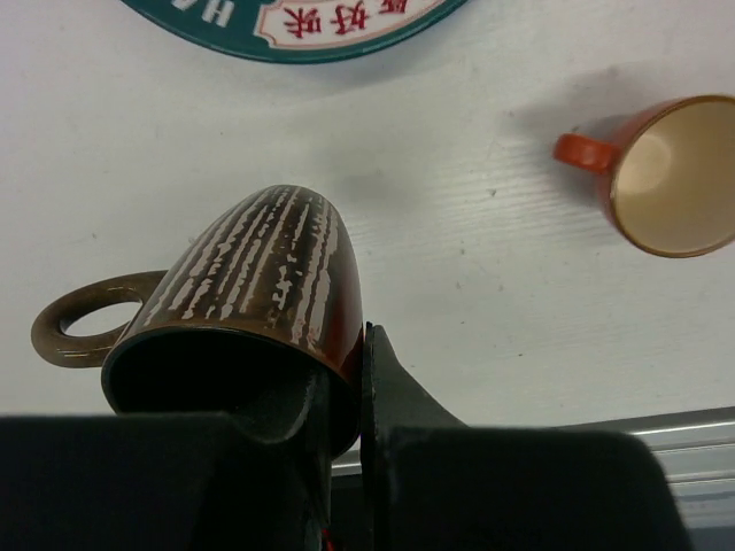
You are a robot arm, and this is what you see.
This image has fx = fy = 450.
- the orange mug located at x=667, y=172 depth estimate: 22.2 centimetres
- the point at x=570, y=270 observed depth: 25.4 centimetres
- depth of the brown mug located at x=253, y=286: 10.7 centimetres
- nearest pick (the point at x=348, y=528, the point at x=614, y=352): The point at x=614, y=352
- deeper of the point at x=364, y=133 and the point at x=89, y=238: The point at x=89, y=238
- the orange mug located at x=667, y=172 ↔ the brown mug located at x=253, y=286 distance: 21.7 centimetres
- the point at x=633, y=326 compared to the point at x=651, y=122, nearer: The point at x=651, y=122
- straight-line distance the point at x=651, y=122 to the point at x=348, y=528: 31.4 centimetres
